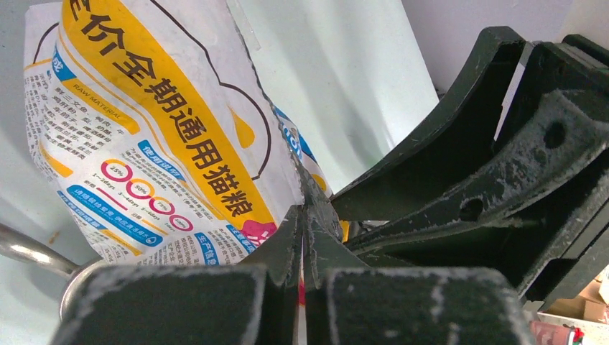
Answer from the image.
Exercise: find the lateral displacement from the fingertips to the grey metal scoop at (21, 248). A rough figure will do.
Left by 23 cm
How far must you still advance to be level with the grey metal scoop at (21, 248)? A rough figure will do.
3 cm
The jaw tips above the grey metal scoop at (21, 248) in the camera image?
Yes
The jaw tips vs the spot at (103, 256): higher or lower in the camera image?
Higher
